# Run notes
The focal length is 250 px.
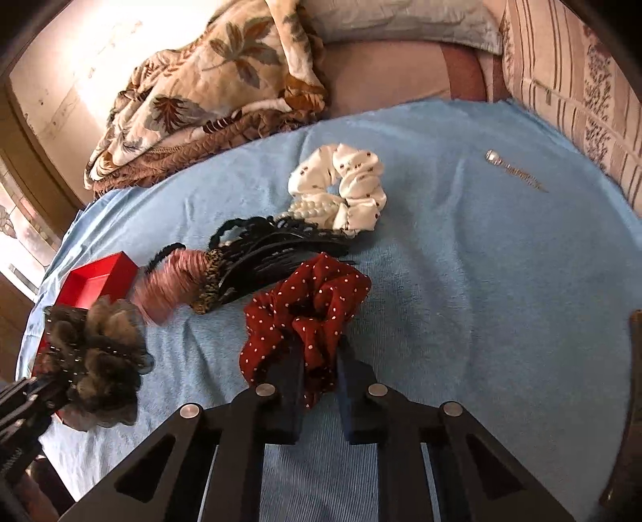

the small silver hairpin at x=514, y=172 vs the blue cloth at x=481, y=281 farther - The small silver hairpin
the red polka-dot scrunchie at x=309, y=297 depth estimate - 13.4 centimetres
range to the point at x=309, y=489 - 10.0 centimetres
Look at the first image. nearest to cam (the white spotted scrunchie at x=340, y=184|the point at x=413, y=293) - The point at x=413, y=293
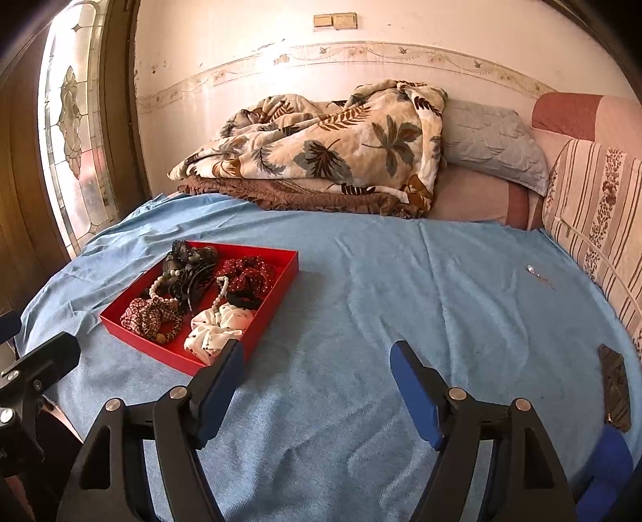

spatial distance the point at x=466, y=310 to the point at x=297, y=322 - 24.0 centimetres
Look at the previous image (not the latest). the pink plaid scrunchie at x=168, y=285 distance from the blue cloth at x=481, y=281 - 22.9 centimetres
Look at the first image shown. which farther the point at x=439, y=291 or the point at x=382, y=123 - The point at x=382, y=123
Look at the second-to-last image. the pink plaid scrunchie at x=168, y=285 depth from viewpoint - 16.5 centimetres
